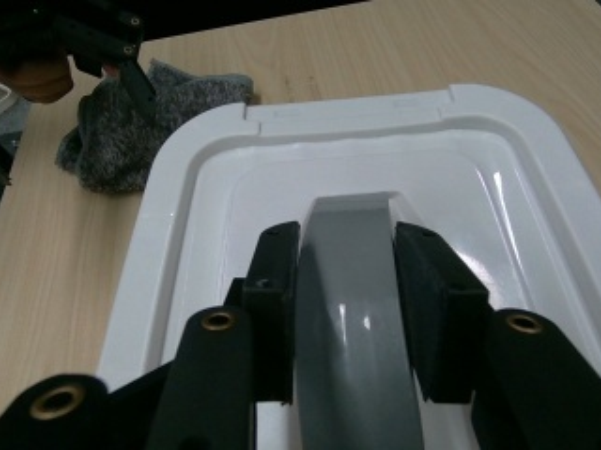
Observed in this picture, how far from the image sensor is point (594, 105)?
34.6cm

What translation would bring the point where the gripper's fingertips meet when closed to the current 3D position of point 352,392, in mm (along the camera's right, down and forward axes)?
(-1, 25, -36)

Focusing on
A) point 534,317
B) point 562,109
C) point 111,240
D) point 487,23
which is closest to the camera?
point 534,317

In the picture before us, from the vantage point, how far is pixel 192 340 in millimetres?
64

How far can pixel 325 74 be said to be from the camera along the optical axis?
0.401 metres

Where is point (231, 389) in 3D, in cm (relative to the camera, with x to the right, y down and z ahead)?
(-0.9, 2.2, 5.4)

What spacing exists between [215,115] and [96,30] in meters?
0.144

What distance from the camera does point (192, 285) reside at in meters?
0.152

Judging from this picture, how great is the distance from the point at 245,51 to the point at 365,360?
16.50 inches

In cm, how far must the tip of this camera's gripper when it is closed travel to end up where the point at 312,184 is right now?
6.6

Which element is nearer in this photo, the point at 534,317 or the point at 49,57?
the point at 534,317

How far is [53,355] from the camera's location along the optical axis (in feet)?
0.891

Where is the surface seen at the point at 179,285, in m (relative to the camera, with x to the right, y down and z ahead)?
(-0.044, 0.022, 0.151)

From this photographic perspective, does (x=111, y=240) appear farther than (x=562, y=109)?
No

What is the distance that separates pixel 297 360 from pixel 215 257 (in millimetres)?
86

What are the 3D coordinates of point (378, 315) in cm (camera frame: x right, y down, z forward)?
(1.6, 1.9, 8.3)

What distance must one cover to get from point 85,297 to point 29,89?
0.496 ft

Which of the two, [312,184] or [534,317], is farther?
[312,184]

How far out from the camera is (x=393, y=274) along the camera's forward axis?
3.51 inches

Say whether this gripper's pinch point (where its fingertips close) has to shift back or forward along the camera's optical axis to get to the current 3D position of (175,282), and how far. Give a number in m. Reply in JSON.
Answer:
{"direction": "forward", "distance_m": 0.038}

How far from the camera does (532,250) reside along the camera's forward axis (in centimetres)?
14.8

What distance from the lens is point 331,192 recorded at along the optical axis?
0.559 feet

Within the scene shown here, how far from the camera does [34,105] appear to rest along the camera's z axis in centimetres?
41.9

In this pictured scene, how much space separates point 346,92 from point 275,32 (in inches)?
5.11

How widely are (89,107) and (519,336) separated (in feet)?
1.171

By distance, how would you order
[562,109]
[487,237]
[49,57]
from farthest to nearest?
[562,109], [49,57], [487,237]

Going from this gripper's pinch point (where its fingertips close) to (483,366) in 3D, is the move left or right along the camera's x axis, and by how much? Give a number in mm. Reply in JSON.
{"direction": "right", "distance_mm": 19}
